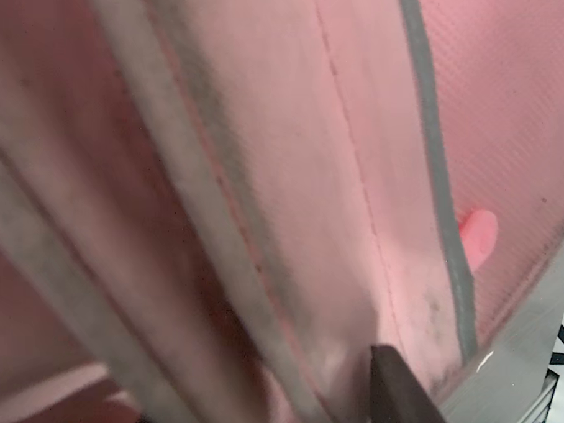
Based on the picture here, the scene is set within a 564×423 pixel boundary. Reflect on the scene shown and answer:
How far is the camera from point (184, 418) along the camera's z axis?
0.265 feet

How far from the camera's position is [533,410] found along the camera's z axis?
2.210ft

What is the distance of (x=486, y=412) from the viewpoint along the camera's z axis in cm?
50.4

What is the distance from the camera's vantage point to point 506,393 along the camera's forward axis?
0.542 m
